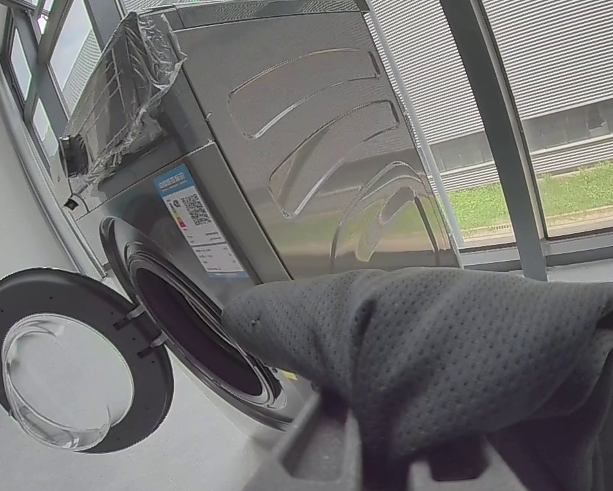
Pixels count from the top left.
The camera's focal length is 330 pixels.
Seen from the camera, of point column 261, row 67 and point column 124, row 67 the further one is point column 261, row 67.
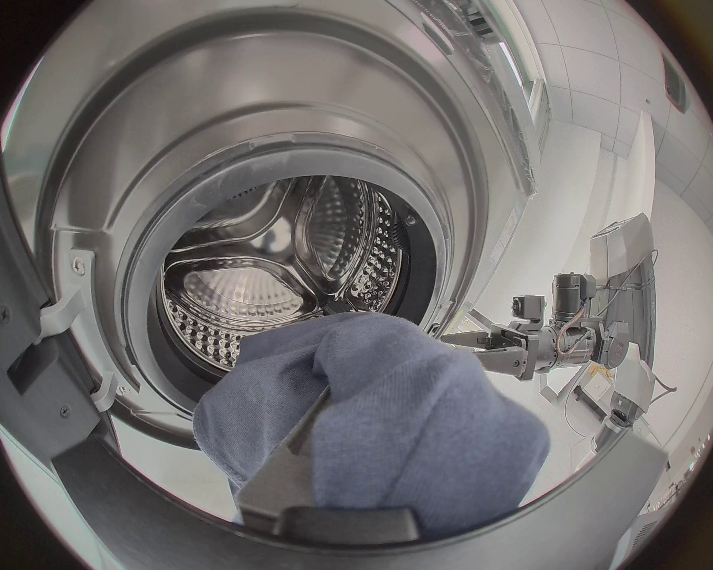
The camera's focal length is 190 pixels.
Seen from the camera, of point column 438, row 123 and point column 257, row 316 the further one is point column 257, row 316.
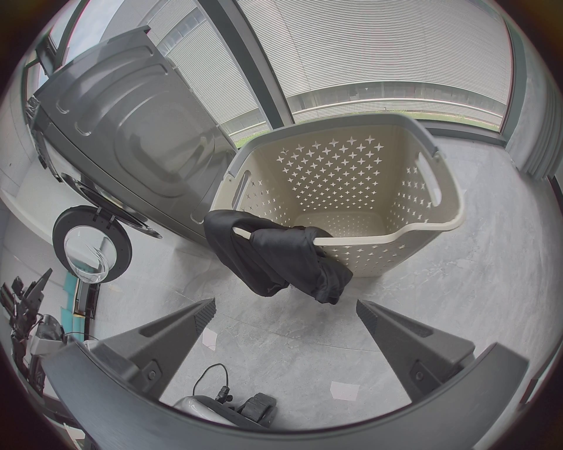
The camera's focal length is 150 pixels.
Seen from the camera, of the garment @ column 276, row 258 and the basket @ column 405, row 228 the further one is the garment.
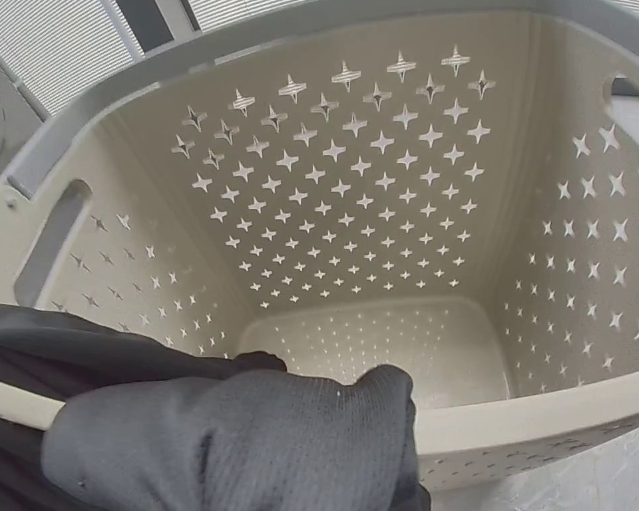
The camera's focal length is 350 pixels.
Seen from the camera, of point column 217, row 60 and point column 313, row 163 the further one is point column 313, row 163.
